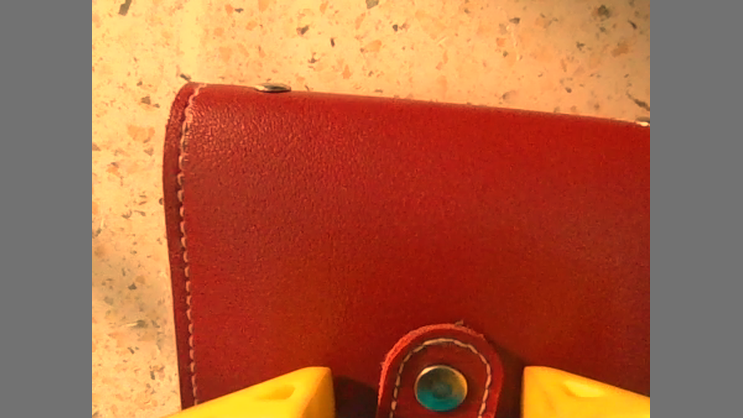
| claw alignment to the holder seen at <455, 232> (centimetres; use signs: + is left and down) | -0.5, -3.1 |
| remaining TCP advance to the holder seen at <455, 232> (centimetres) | 0.6 |
